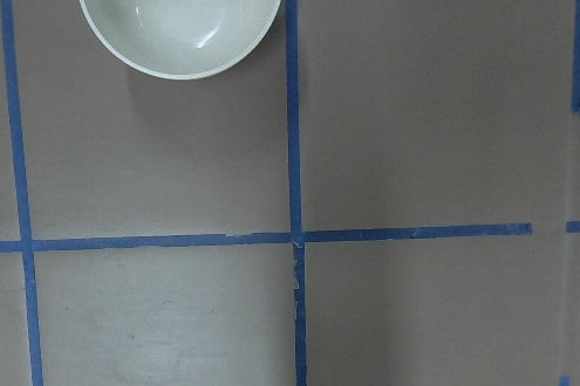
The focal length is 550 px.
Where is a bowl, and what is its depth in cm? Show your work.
Location: (170, 32)
Endpoints: (95, 32), (265, 32)
Span in pixels = 265 - 95 = 170 px
Real span ~ 13.0 cm
Distance = focal length * real span / span in pixels = 550 * 13.0 / 170 = 42.1 cm
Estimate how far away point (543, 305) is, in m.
0.49
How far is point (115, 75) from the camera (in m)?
0.46
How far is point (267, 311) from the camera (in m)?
0.50
